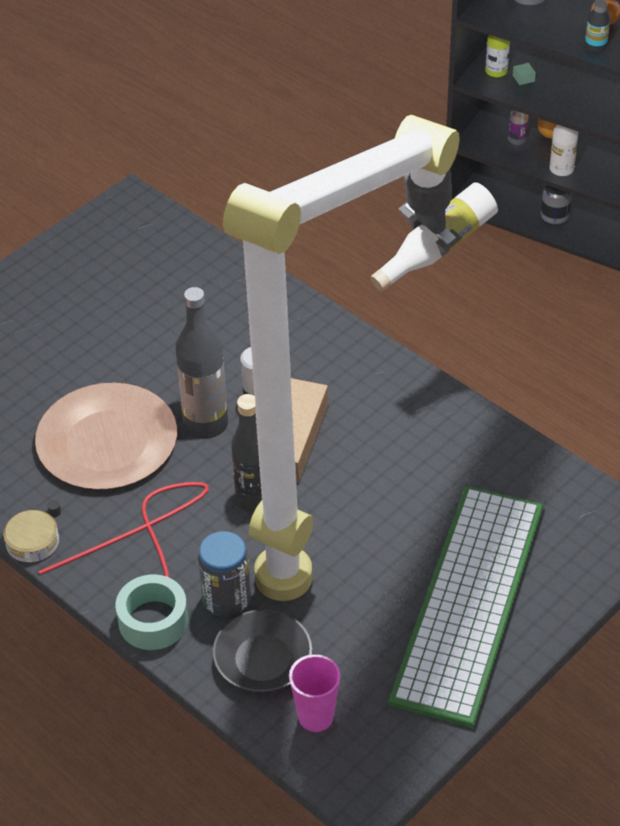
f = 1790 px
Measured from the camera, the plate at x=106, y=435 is 3.00 metres away.
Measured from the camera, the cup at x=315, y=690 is 2.62 metres away.
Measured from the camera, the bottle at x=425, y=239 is 2.79 metres away.
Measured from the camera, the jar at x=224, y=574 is 2.67 metres away.
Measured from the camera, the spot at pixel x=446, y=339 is 4.14 metres away.
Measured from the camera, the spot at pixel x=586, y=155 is 4.27 metres away.
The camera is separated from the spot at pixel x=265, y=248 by 2.22 metres.
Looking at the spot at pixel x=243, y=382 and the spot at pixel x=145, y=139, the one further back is the spot at pixel x=145, y=139.
